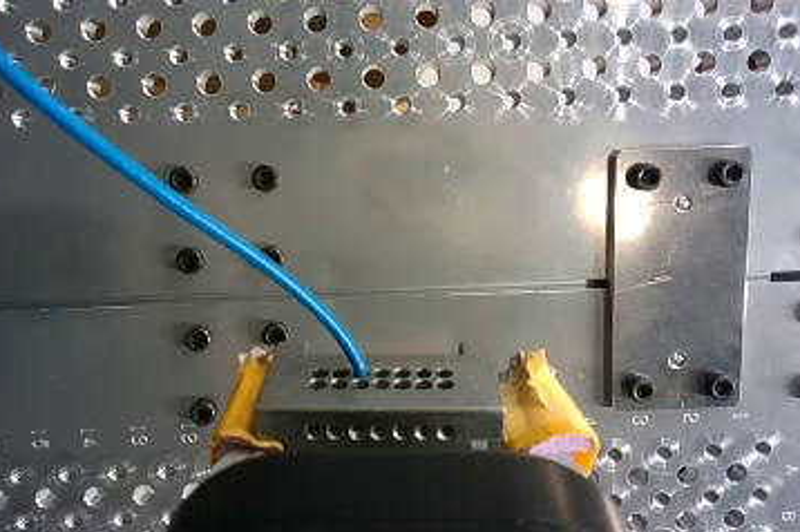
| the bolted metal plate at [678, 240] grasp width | 50 mm |
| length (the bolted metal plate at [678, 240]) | 99 mm |
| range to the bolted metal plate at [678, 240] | 252 mm |
